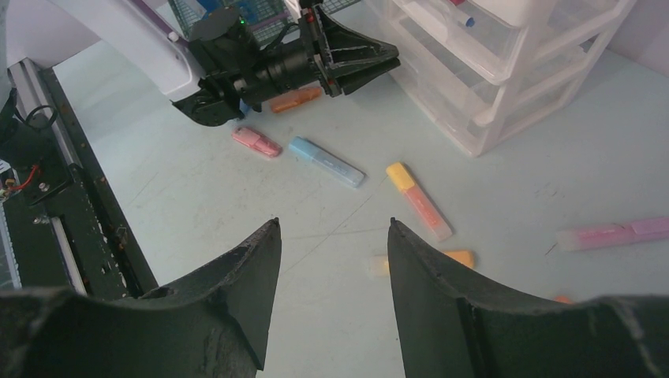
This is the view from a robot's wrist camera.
Which should a helper touch first if told to work through the objects from left to right in this photo, the pink highlighter seen at (252,138) or the orange highlighter seen at (409,189)? Answer: the pink highlighter
Using column numbers that increase to the right, is the column of the pink highlighter seen at (252,138) the bigger number compared with the orange highlighter seen at (409,189)? Answer: no
